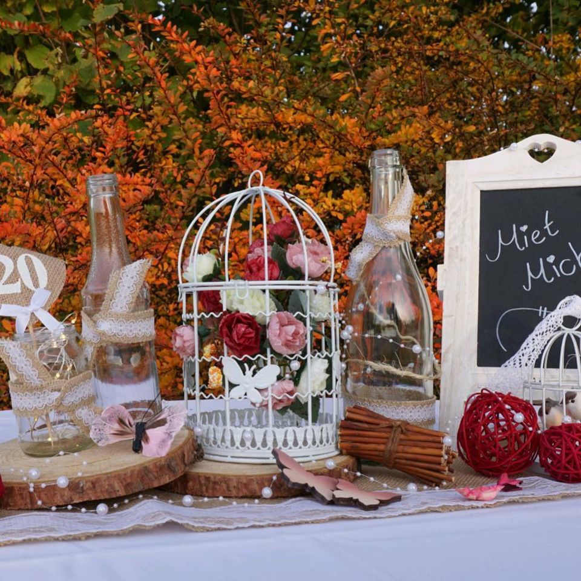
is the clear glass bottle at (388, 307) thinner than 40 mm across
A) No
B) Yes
A
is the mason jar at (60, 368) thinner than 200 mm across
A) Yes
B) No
A
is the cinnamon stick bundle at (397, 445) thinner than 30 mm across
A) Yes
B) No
B
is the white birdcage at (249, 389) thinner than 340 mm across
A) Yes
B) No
A
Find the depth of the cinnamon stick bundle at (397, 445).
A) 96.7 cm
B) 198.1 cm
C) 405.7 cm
A
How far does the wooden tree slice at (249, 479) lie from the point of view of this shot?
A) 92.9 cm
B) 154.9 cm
A
